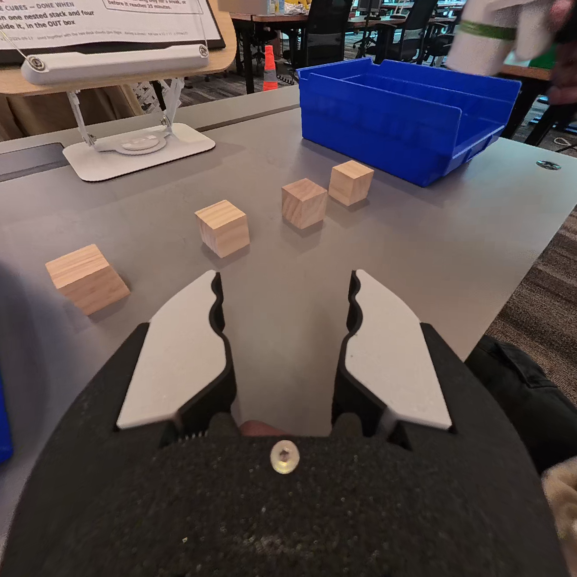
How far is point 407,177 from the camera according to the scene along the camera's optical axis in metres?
0.37

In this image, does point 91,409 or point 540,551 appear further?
point 91,409

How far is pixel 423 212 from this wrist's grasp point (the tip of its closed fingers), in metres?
0.27

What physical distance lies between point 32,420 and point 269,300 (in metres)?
0.18

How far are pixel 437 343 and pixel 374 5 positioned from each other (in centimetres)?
392.9

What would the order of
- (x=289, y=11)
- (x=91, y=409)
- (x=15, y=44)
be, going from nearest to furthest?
(x=91, y=409) → (x=15, y=44) → (x=289, y=11)

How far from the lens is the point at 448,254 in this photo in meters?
0.27

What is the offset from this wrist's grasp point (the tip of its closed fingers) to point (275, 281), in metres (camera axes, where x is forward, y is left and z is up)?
(0.101, 0.012, -0.002)

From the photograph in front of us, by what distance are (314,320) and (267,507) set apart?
0.573ft

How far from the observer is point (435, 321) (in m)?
0.22

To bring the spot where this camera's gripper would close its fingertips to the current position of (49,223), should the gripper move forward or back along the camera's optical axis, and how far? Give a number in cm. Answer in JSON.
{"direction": "forward", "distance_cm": 15.5}

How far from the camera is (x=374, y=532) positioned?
4.0 centimetres

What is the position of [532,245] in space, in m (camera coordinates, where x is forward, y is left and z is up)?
(0.284, -0.287, 0.050)

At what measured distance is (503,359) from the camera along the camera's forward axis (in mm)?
354

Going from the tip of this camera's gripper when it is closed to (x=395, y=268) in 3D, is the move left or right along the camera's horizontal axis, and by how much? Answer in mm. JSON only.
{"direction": "right", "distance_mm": 115}

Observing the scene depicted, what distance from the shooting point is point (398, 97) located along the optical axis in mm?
316

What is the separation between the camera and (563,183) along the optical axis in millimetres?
379

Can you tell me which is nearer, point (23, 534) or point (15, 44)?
point (23, 534)

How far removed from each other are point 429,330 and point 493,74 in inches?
15.36

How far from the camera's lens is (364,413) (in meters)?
0.07

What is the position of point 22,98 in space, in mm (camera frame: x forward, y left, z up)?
(1064, 1167, 836)

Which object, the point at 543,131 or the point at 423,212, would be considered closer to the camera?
the point at 423,212

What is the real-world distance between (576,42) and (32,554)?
465 millimetres

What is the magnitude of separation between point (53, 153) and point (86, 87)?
0.22 meters

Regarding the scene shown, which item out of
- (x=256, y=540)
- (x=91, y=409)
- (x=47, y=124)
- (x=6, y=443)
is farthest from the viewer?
(x=47, y=124)

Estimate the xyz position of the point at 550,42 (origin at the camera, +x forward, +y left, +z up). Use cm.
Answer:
(23.8, -25.7, 24.1)

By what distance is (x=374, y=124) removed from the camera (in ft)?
1.18
